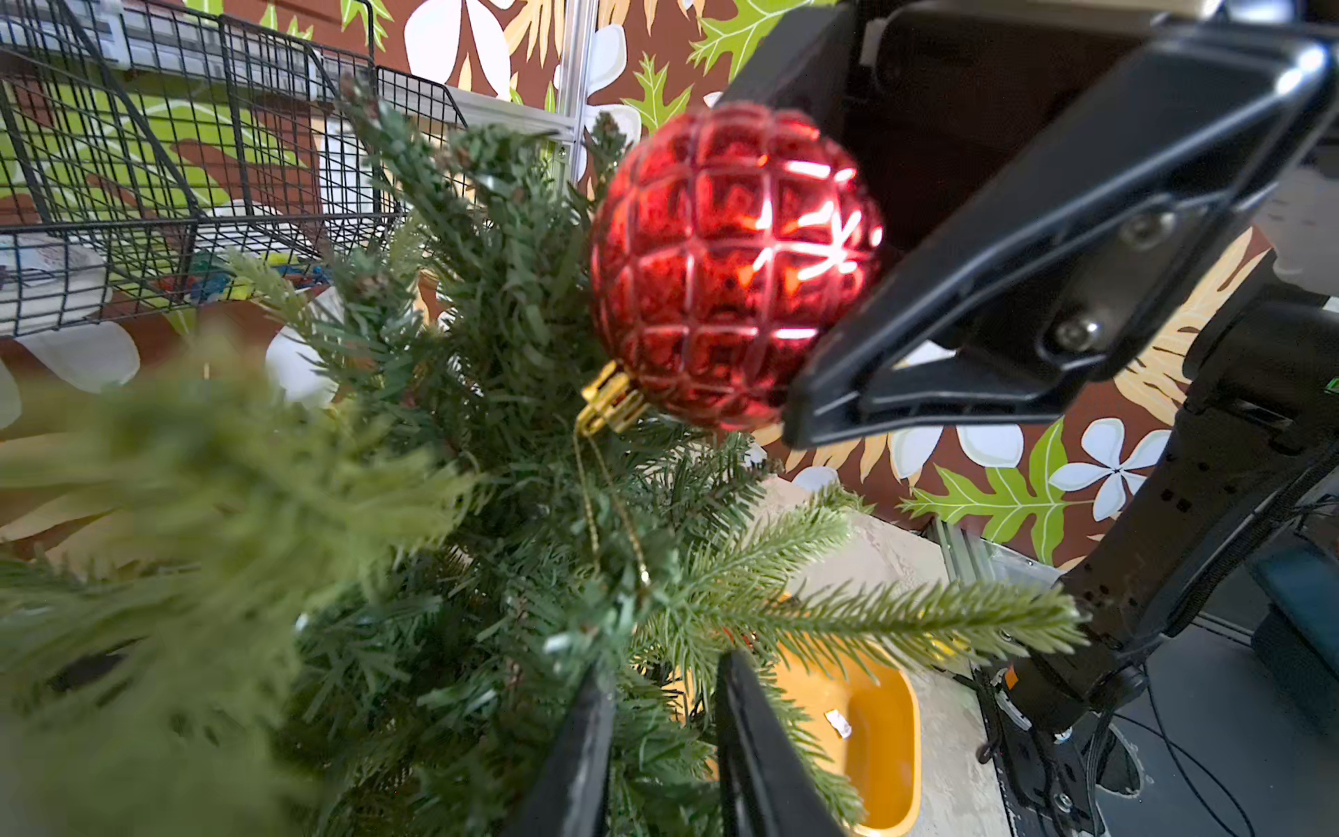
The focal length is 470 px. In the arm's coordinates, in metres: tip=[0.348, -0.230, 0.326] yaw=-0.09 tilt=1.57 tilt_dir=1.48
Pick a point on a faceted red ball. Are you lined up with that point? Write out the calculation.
Faceted red ball: pixel (736, 224)
Going straight down, the gripper lands at: (634, 794)
Offset right in the picture: about -0.006 m (as if seen from straight overhead; perspective puts the point's pixel right of the landing spot)
Offset up in the picture: about 0.009 m
Picture right, in the arm's axes = (cos(yaw), sin(yaw)) = (cos(-0.09), sin(-0.09)) = (0.996, -0.090)
Picture up, in the arm's axes = (-sin(yaw), cos(yaw)) = (0.090, 0.996)
Move = offset right * picture right + offset up * picture up = -0.006 * (0.996, -0.090) + 0.009 * (0.090, 0.996) = (-0.005, 0.010) m
New position = tip + move = (0.348, -0.230) + (-0.005, 0.010) = (0.343, -0.220) m
Distance to move = sqrt((-0.005)^2 + 0.010^2) = 0.011 m
Lined up (within 0.02 m)? 0.011 < 0.02, so yes
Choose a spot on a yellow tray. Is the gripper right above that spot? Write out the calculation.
Yellow tray: pixel (876, 757)
Going straight down, the gripper lands at: (634, 794)
Offset right in the picture: about 0.236 m
Offset up in the picture: about 0.167 m
Picture right, in the arm's axes = (cos(yaw), sin(yaw)) = (cos(-0.09), sin(-0.09)) = (0.996, -0.090)
Picture up, in the arm's axes = (-sin(yaw), cos(yaw)) = (0.090, 0.996)
Move = offset right * picture right + offset up * picture up = 0.236 * (0.996, -0.090) + 0.167 * (0.090, 0.996) = (0.250, 0.145) m
New position = tip + move = (0.348, -0.230) + (0.250, 0.145) = (0.598, -0.085) m
Distance to move = sqrt(0.250^2 + 0.145^2) = 0.289 m
Lined up (within 0.02 m)? 0.289 >= 0.02, so no
